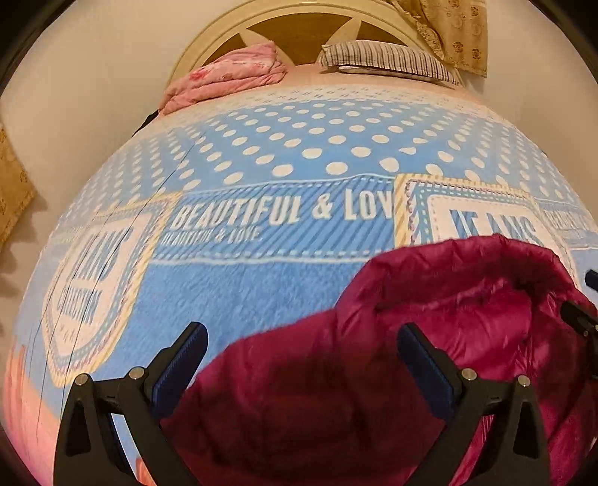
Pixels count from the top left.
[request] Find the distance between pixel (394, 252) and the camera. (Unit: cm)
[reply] Around 13.0 centimeters
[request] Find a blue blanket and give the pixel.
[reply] (262, 150)
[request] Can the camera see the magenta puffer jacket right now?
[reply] Yes
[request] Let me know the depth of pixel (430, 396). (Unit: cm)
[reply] Around 6.5 centimeters
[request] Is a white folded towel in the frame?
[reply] No
